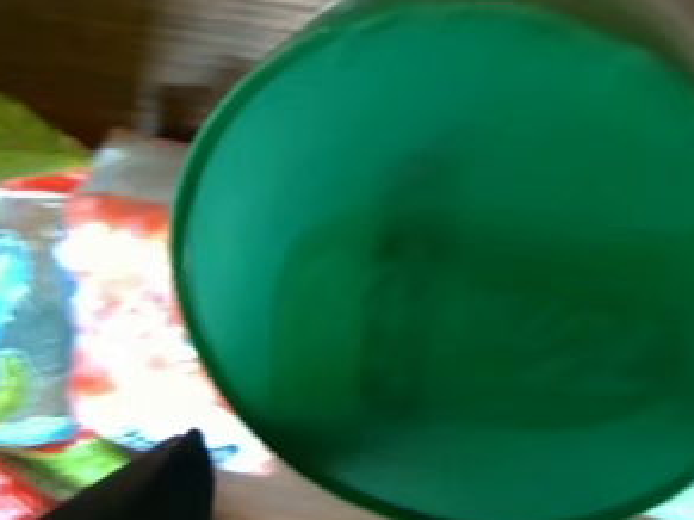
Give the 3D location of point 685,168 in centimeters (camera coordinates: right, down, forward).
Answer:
(3.2, -0.9, 6.9)

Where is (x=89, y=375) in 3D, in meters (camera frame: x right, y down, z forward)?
(-0.056, 0.025, 0.189)

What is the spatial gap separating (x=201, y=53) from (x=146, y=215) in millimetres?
39

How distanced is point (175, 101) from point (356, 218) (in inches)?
4.56

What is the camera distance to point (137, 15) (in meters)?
0.174

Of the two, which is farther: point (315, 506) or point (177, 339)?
point (315, 506)

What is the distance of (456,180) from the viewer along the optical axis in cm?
7.5

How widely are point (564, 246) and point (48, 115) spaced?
0.155 m

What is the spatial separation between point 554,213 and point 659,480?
3.2 cm

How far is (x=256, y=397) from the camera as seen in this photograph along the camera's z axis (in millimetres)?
90

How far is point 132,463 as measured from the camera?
0.296 feet

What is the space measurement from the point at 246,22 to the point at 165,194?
40 mm

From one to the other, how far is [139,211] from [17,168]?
0.087 feet

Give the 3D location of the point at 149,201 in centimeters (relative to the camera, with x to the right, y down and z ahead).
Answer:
(-3.8, -1.2, 16.2)

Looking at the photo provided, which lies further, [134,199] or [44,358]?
[44,358]

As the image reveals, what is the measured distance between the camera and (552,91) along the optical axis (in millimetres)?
70

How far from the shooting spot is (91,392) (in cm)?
19.1

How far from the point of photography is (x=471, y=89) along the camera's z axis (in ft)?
0.235

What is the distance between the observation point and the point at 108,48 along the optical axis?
18.1cm

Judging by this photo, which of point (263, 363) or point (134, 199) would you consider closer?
point (263, 363)

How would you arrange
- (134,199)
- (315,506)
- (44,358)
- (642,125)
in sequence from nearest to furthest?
(642,125) < (134,199) < (44,358) < (315,506)

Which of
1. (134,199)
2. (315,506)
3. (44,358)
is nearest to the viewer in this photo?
(134,199)

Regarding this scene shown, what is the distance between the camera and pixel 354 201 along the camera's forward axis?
78 mm
